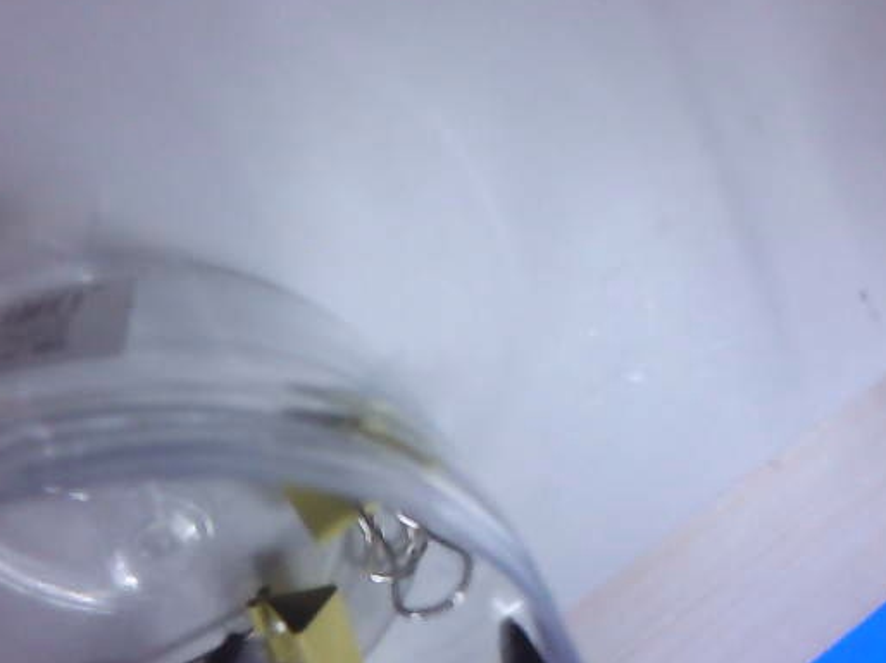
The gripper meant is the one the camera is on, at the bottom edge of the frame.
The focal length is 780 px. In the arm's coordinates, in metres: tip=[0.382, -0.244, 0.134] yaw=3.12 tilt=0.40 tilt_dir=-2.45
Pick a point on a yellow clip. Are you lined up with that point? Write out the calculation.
Yellow clip: at (305, 627)
Spot straight below the gripper: (332, 513)
Gap right in the picture ≈ -0.006 m
Gap up in the picture ≈ -0.016 m
Picture right, in the arm's axes = (cos(yaw), sin(yaw)) = (cos(3.12), sin(3.12)) = (-1.000, 0.022)
Picture up, in the arm's axes = (-sin(yaw), cos(yaw)) = (-0.022, -1.000)
Move = gap right × picture right + gap up × picture up = -0.006 × (-1.000, 0.022) + (-0.016) × (-0.022, -1.000) = (0.006, 0.016) m
Target = tip + move = (0.382, -0.244) + (0.006, 0.016) = (0.388, -0.228) m
Length of the move = √(0.006² + 0.016²) = 0.017 m
Lined up (within 0.02 m)? 0.017 < 0.02, so yes
